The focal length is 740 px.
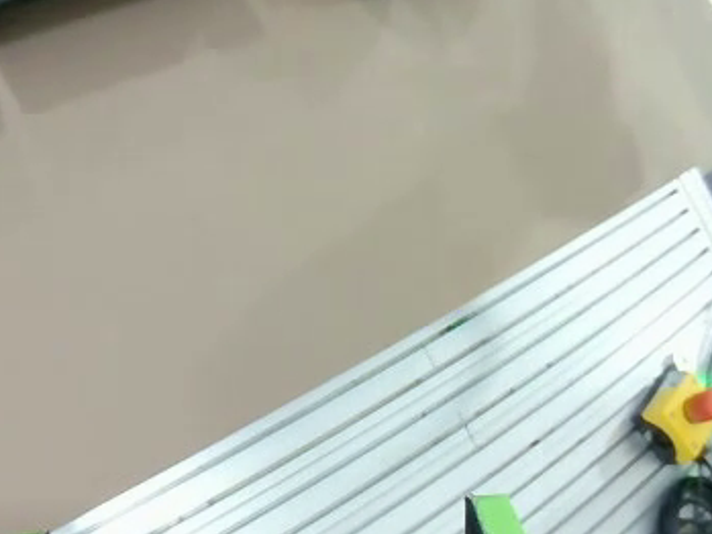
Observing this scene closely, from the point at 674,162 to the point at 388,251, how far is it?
1.264ft

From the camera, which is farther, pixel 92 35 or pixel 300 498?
pixel 300 498

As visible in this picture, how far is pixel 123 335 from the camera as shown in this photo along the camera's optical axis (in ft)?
1.64

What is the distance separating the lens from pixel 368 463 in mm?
685

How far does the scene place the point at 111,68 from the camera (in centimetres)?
55.5

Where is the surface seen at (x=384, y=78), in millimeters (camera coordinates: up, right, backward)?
(168, 28, -648)

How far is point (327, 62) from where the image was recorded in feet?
2.07

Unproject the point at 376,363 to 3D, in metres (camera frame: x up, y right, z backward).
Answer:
(-0.093, 0.021, -0.715)

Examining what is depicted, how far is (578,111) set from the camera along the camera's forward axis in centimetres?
73.0

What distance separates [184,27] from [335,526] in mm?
463

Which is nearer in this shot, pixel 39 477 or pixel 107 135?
pixel 39 477

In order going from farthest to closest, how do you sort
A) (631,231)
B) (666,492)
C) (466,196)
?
(631,231) → (666,492) → (466,196)

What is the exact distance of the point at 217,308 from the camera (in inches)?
20.90

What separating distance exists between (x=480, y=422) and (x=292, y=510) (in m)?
0.22

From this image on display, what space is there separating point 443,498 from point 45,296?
1.404 feet

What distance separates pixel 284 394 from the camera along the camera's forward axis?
1.742ft

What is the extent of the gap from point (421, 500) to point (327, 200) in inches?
12.16

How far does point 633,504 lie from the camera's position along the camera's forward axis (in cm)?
78.8

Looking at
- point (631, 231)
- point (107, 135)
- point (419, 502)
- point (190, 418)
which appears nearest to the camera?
point (190, 418)

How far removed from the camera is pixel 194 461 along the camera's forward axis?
62.4 centimetres

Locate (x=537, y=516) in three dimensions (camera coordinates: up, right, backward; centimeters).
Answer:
(-25.7, 19.6, -73.5)

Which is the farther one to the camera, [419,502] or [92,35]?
[419,502]

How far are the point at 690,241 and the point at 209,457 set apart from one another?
69.0cm
